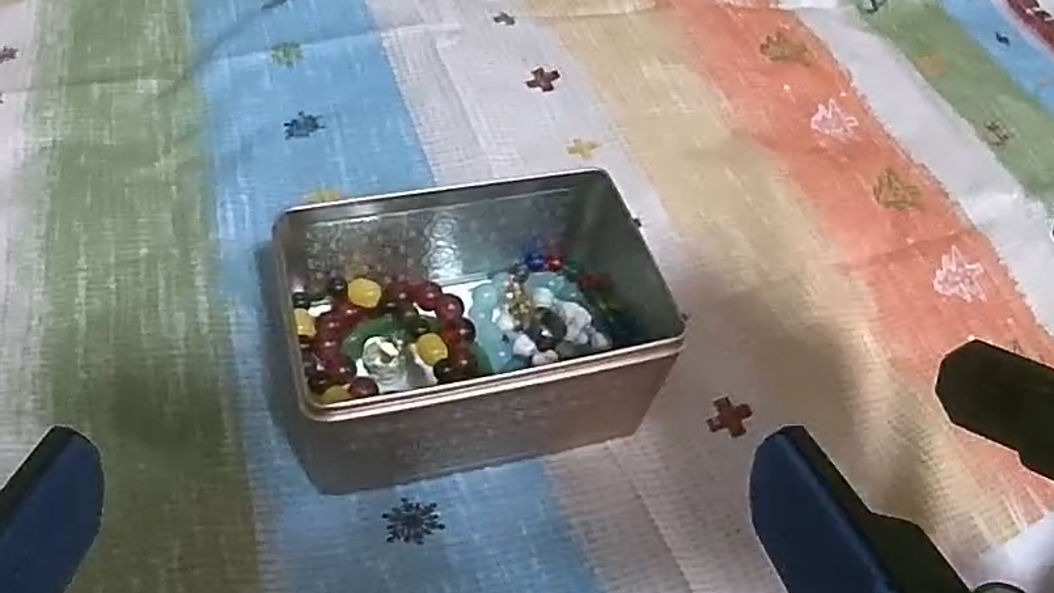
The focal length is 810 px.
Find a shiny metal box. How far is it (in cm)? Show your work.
Position in the image: (458, 233)
Edges: (455, 188), (492, 462)
Size in pixels = sqrt((492 - 455)^2 + (462 - 188)^2) = 276 px
Real size ≈ 11.0 cm
Distance = focal length * real size / size in pixels = 810 * 11.0 / 276 = 32.3 cm
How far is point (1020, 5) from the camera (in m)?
0.615
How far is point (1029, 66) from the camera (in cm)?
54.2
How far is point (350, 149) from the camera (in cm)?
42.8
